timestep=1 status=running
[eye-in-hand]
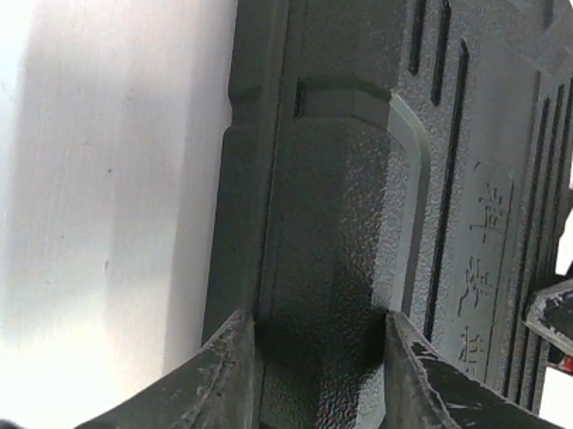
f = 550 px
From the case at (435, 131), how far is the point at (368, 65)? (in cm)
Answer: It comes to 3.1 cm.
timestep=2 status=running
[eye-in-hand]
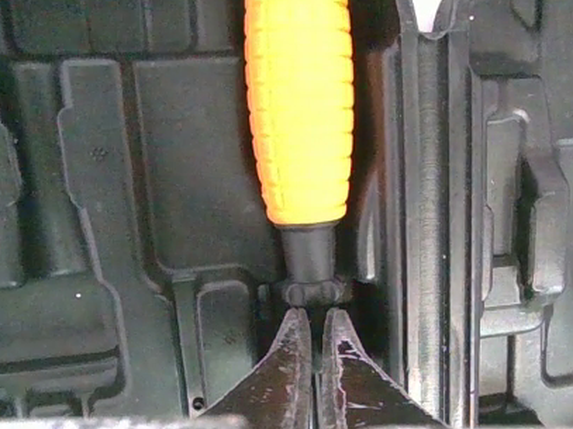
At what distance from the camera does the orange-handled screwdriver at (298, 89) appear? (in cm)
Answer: 11.8 cm.
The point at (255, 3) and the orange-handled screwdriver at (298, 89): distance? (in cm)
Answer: 1.9 cm or so.
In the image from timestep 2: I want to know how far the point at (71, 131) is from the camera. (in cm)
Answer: It's 13.0 cm away.
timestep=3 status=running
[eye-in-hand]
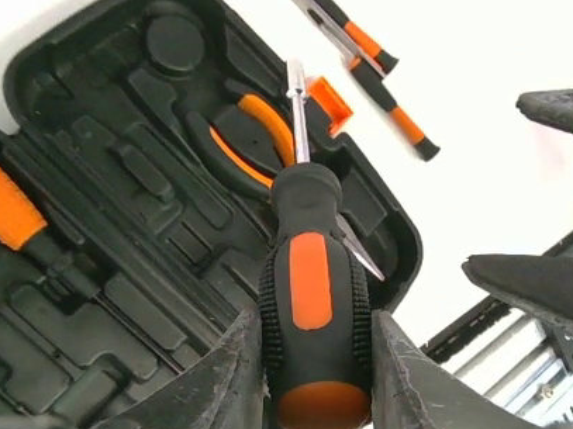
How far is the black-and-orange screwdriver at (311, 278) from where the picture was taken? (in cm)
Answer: Around 14.1 cm.
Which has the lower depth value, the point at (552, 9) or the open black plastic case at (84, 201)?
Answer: The open black plastic case at (84, 201) is nearer.
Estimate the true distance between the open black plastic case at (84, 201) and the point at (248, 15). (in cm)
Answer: Roughly 18.0 cm in a straight line.
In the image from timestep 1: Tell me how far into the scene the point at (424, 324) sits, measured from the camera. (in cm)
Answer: Approximately 15.9 cm.
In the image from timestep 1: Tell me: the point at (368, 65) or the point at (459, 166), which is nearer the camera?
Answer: I'd say the point at (368, 65).
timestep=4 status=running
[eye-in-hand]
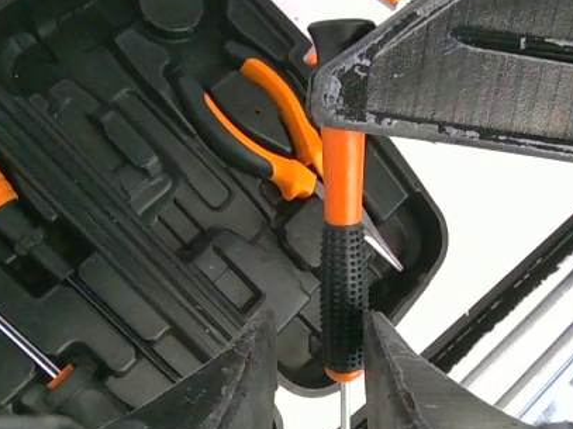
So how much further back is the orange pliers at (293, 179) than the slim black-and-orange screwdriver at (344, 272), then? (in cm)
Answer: Approximately 16.8 cm.
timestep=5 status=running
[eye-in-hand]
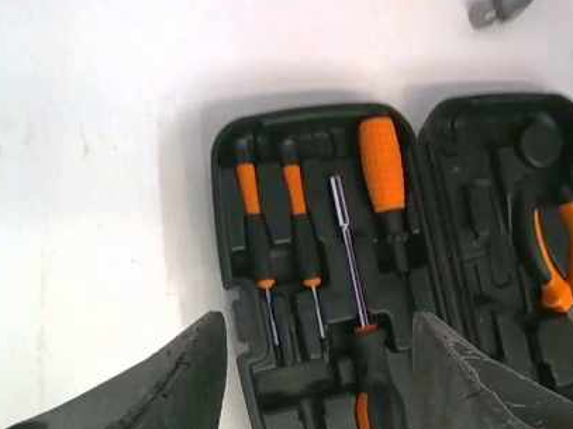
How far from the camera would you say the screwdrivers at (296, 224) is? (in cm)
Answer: It's about 35.0 cm away.
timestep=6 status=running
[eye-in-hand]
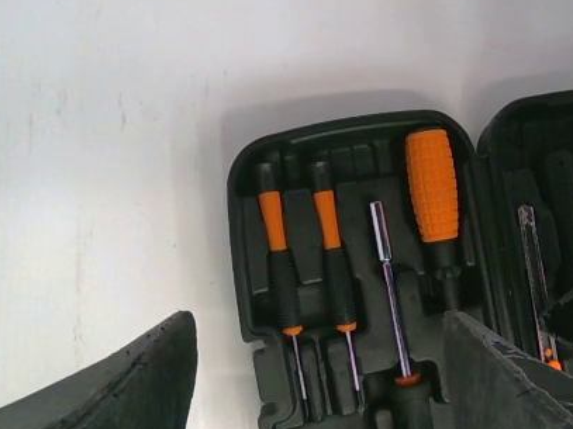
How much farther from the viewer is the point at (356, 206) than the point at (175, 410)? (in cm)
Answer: 17.6 cm, approximately.
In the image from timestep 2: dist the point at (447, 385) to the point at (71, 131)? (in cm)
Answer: Just about 10.8 cm.
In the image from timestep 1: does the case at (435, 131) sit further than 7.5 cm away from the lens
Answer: Yes
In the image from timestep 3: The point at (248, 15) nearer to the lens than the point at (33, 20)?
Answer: No
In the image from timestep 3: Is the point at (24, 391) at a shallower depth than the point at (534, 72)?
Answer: Yes
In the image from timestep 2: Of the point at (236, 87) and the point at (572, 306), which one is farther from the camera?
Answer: The point at (572, 306) is the more distant one.
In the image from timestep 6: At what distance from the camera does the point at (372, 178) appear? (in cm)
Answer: Maybe 30.7 cm.
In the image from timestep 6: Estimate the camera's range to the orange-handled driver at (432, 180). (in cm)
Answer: Maybe 30.0 cm.
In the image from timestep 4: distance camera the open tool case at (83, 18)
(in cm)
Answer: The camera is 30.9 cm from the open tool case at (83, 18).
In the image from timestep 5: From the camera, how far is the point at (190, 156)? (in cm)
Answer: The camera is 36.9 cm from the point at (190, 156).
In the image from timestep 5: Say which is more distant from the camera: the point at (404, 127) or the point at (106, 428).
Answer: The point at (404, 127) sits farther back.
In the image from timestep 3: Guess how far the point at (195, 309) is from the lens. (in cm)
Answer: It's about 30.6 cm away.
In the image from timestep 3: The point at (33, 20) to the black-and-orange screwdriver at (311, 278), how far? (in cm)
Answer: That's roughly 27.8 cm.
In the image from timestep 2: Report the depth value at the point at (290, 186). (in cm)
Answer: About 12.3 cm.
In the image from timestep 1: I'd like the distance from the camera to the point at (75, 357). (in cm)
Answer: Maybe 15.0 cm.
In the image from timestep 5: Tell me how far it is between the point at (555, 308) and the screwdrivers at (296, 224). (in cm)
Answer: About 20.3 cm, straight-line.
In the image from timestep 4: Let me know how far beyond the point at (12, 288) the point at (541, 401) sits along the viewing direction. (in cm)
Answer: That's about 10.8 cm.
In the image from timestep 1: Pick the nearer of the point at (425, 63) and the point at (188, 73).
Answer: The nearer one is the point at (425, 63).
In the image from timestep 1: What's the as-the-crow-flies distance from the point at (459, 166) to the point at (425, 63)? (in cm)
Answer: roughly 3.5 cm
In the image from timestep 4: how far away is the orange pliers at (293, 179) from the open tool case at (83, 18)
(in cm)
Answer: Best guess: 14.1 cm.
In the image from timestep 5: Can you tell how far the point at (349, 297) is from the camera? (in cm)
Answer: I'd say 34.9 cm.
